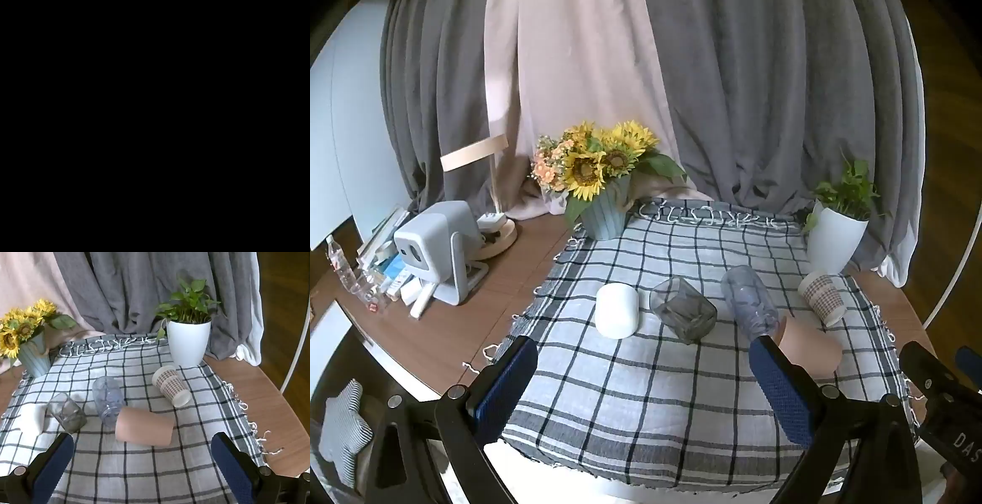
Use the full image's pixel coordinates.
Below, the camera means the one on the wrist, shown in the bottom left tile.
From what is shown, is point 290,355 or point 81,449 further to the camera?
point 290,355

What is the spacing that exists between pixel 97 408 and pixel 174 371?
0.687 feet

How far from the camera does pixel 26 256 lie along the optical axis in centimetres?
37.5

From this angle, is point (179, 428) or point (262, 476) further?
point (179, 428)

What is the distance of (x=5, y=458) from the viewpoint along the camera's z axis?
11.22 inches

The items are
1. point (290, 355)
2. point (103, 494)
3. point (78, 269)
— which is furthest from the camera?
point (78, 269)

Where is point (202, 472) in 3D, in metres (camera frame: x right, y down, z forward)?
(0.093, 0.179, 0.290)

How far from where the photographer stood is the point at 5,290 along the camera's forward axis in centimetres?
42.2

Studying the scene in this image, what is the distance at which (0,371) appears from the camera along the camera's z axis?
0.613m

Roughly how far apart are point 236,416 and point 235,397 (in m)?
0.072

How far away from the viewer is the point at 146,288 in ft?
1.730

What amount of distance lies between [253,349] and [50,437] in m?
0.696

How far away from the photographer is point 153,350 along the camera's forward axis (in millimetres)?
653

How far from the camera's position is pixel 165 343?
26.59 inches

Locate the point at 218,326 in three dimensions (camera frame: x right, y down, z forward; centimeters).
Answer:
(22.4, -18.0, 56.2)

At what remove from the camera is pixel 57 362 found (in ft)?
2.067

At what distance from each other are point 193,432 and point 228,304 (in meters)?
0.390
